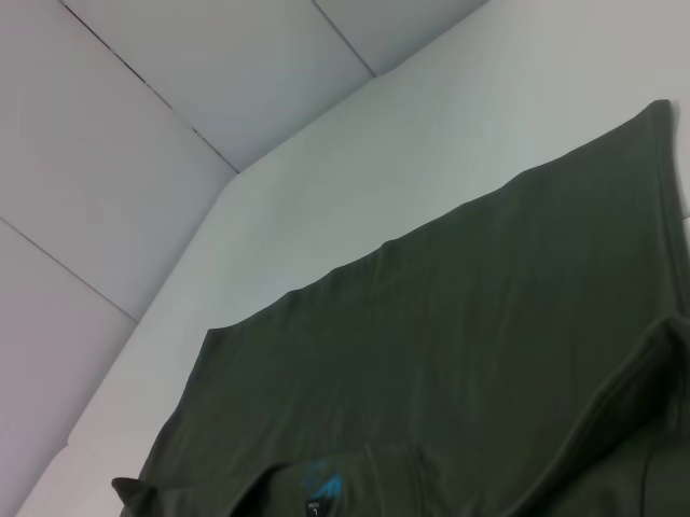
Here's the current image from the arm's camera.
Give an estimate of the distance between the surface at 81,29 and the surface at 421,469. Round it. 105 centimetres
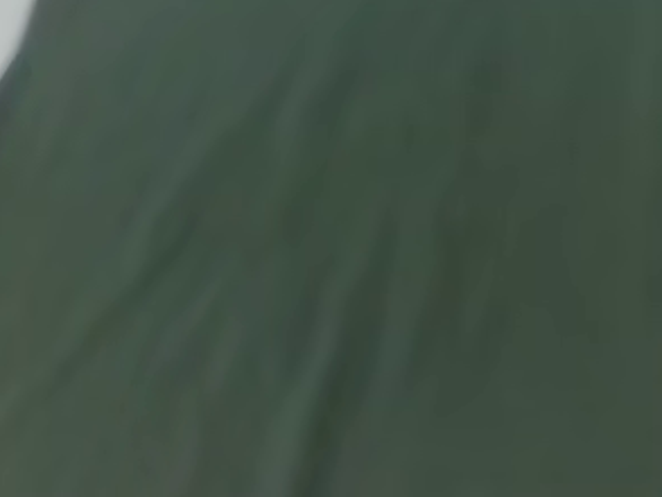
Give an estimate of the distance between the surface at 163,233 and the surface at 57,127. Round it. 12 centimetres
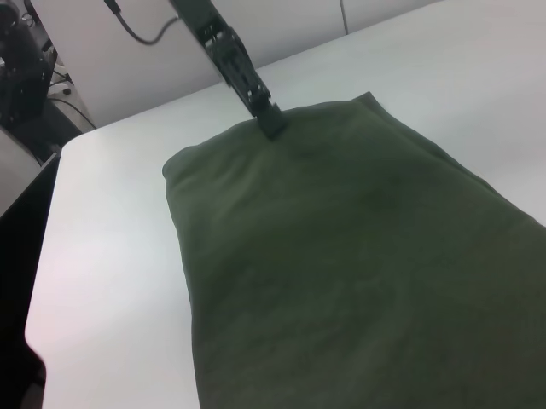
Give an estimate of the distance between the surface at 84,219 and the surface at 437,386. Round it. 39 centimetres
